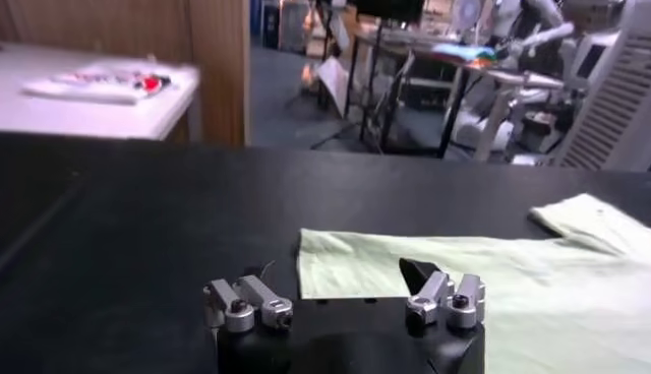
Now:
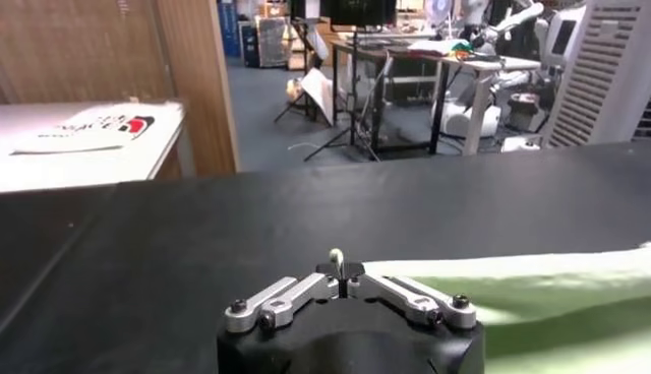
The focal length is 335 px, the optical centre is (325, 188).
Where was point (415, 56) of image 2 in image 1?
[437, 59]
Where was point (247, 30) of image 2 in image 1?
[269, 10]
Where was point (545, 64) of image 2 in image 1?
[568, 86]
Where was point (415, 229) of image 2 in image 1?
[430, 229]
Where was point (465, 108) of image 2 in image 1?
[479, 119]
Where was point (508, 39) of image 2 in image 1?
[531, 56]
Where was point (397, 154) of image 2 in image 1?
[406, 154]
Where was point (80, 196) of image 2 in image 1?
[88, 146]
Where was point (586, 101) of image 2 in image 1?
[606, 128]
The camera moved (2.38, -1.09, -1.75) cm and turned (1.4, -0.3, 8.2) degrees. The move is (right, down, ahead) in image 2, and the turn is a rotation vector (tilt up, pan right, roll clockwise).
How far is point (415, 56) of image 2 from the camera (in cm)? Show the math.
Match in image 1: (437, 59)
Lens distortion: small
With the camera's turn undone = (437, 59) rotated by (-1.4, 0.3, -8.2) degrees = (419, 53)
Shift in x = 419 - 415 = 4 px, too small to triangulate
Depth ≈ 188.6 cm
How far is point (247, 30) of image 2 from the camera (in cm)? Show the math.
Match in image 1: (269, 10)
Lens distortion: small
With the camera's turn undone = (269, 10) rotated by (-1.4, 0.3, -8.2) degrees = (248, 30)
Shift in x = 248 - 247 = 1 px, too small to triangulate
Depth ≈ 604.5 cm
